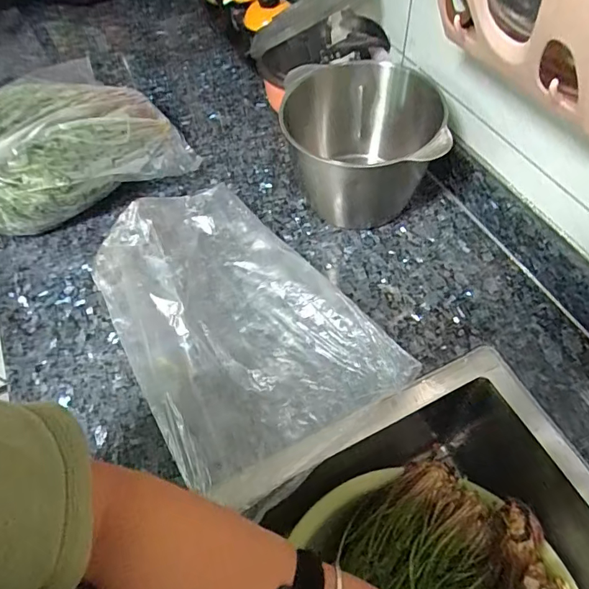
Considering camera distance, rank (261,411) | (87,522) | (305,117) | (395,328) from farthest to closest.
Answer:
(305,117) > (395,328) > (261,411) > (87,522)

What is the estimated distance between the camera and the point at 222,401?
46.5cm

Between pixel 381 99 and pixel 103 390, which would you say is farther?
pixel 381 99

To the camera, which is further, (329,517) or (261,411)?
(329,517)

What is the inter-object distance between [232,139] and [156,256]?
0.891 feet

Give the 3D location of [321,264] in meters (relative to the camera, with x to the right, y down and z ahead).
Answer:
(0.034, -0.037, 0.560)

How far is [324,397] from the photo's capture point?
0.46 m

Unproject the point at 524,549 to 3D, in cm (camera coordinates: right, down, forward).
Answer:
(21.7, 24.1, 42.4)

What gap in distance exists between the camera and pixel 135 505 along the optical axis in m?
0.28

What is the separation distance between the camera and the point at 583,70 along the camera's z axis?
31.4 cm

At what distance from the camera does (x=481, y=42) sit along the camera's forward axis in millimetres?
406

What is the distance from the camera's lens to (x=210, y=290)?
53.9 centimetres

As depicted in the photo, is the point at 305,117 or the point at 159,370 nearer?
the point at 159,370

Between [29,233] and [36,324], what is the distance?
141 millimetres

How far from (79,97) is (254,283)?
0.38m

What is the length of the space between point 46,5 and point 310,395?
1.02 m

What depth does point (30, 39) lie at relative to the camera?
0.88 m

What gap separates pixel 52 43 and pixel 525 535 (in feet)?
4.20

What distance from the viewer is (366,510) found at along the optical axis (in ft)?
1.69

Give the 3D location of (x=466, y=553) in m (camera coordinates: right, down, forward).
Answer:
(0.178, 0.267, 0.463)

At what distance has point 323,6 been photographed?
54.8 centimetres

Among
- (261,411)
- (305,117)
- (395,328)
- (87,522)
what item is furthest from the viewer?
(305,117)

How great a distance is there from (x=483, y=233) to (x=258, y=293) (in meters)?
0.29
